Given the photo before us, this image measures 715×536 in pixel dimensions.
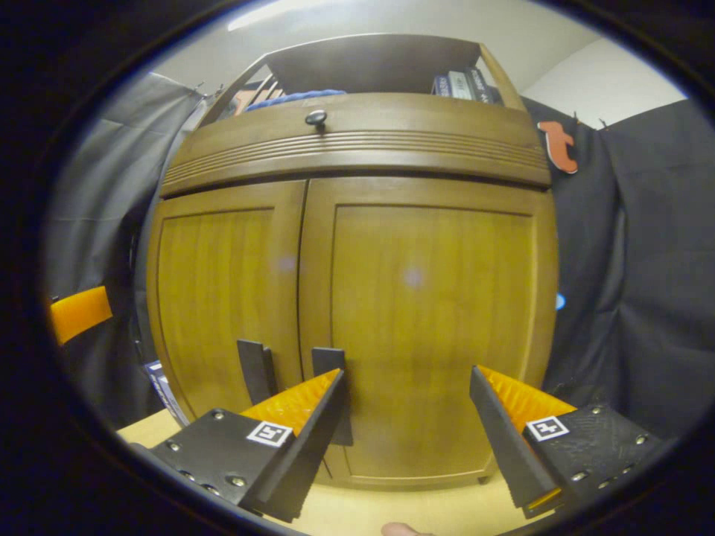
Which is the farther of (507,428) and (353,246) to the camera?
(353,246)

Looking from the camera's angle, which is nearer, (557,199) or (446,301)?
(446,301)

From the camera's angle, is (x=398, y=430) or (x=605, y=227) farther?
(x=605, y=227)

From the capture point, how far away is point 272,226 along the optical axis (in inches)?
9.56

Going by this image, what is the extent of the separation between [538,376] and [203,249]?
0.442 metres

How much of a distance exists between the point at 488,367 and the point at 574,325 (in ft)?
2.150

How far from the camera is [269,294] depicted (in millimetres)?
242

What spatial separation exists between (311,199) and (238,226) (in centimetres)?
9.4

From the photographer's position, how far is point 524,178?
201 mm

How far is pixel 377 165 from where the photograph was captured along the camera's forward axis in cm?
22.6

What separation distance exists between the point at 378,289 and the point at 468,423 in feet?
0.720

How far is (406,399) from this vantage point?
22.1cm

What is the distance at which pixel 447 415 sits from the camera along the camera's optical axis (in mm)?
214

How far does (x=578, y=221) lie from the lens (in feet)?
1.753

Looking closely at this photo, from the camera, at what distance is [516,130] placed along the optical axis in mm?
209

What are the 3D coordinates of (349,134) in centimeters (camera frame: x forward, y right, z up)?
(23.5, -1.7, 17.2)

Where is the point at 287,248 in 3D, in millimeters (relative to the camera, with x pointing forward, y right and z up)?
(240, -73, 23)

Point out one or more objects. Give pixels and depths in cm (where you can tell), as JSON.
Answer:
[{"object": "shoe cabinet", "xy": [351, 298], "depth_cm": 23.0}, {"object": "counter", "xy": [404, 510]}]
